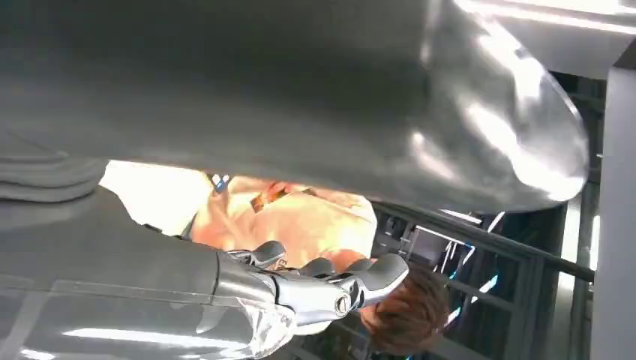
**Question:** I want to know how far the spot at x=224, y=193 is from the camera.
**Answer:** 75 cm

